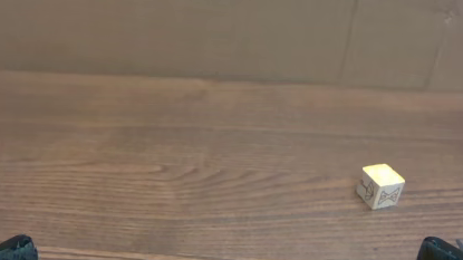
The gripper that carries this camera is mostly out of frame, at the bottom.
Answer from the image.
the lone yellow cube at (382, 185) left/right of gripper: right
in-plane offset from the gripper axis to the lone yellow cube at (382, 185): right by 147 millimetres; down by 121 millimetres
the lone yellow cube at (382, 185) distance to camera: 331 millimetres
